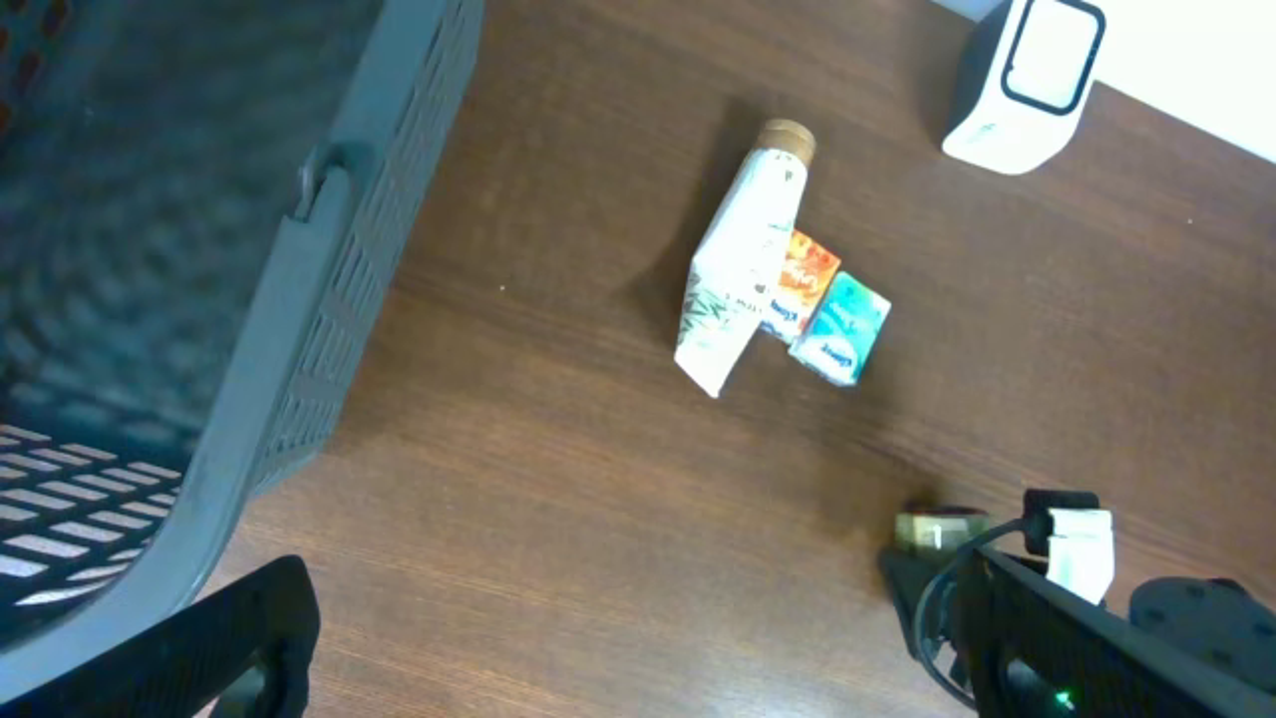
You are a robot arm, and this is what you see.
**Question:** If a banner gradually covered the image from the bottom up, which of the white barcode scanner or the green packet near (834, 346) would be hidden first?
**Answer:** the green packet

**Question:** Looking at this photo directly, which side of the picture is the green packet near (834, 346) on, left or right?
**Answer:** right

